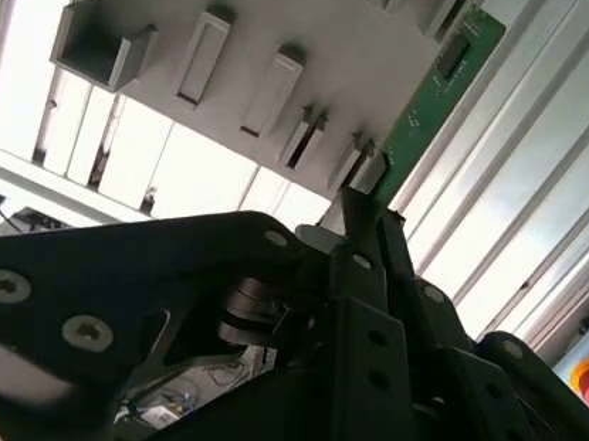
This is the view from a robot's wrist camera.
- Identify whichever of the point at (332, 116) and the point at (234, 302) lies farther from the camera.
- The point at (332, 116).
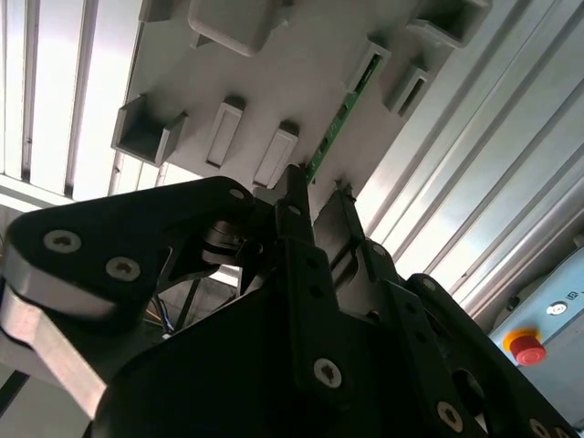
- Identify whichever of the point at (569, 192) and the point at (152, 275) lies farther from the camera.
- The point at (569, 192).
